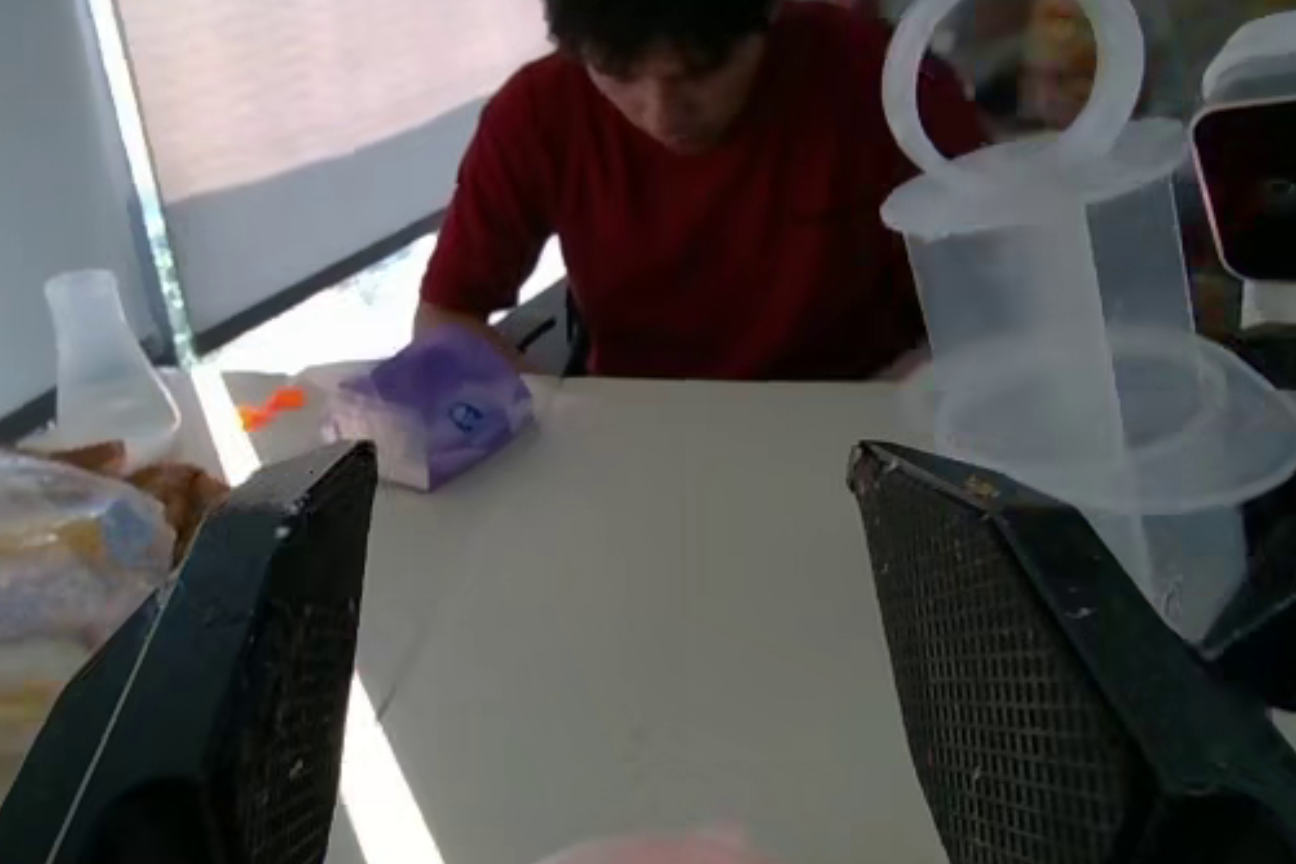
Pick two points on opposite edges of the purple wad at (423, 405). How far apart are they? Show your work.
Physical size ≈ 9.1 cm
Endpoints: (394, 354), (462, 470)
Apparent size = sqrt((462 - 394)^2 + (470 - 354)^2) = 134 px
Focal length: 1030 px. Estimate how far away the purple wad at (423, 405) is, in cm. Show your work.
Depth = focal length * physical size / apparent size = 1030 * 9.1 / 134 = 69.9 cm
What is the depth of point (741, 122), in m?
0.94
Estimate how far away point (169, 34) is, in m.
1.14
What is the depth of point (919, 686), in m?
0.09
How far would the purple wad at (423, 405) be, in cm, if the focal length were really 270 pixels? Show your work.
Depth = focal length * physical size / apparent size = 270 * 9.1 / 134 = 18.3 cm
